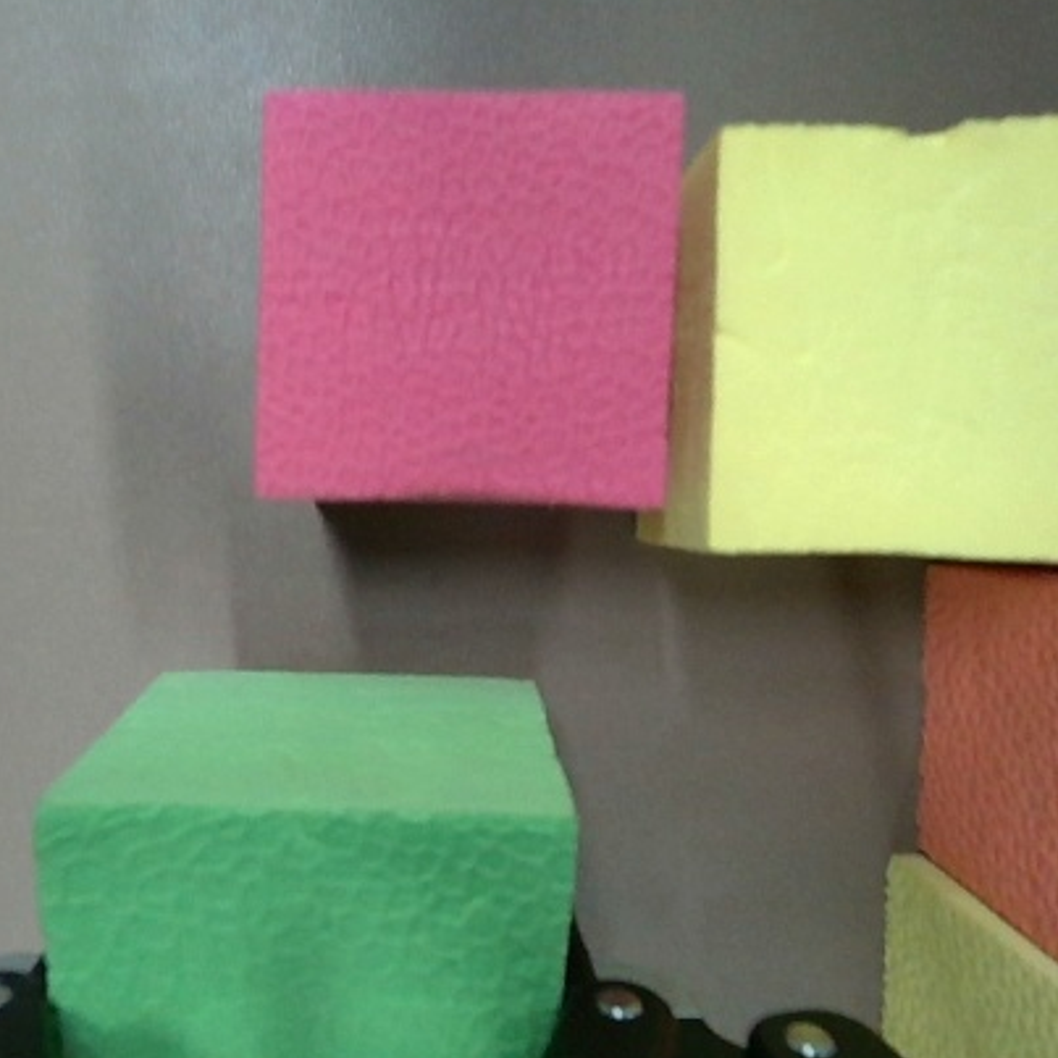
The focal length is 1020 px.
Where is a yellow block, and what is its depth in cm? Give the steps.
Position in the image: (904, 324)
Endpoints: (887, 551), (898, 131)
Apparent size = √((898 − 887)² + (551 − 131)²) = 420 px
Actual size ≈ 5.9 cm
Depth = focal length × actual size ÷ apparent size = 1020 × 5.9 ÷ 420 = 14.3 cm
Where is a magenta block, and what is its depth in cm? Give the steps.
Position in the image: (468, 245)
Endpoints: (463, 501), (474, 91)
Apparent size = √((474 − 463)² + (501 − 91)²) = 410 px
Actual size ≈ 5.9 cm
Depth = focal length × actual size ÷ apparent size = 1020 × 5.9 ÷ 410 = 14.7 cm
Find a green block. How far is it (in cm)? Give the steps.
Position in the image: (311, 872)
Endpoints: (45, 924), (568, 924)
Apparent size = 568 − 45 = 523 px
Actual size ≈ 5.6 cm
Depth = focal length × actual size ÷ apparent size = 1020 × 5.6 ÷ 523 = 10.9 cm
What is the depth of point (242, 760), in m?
0.12
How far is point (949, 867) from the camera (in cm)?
19.2
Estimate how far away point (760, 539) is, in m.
0.15
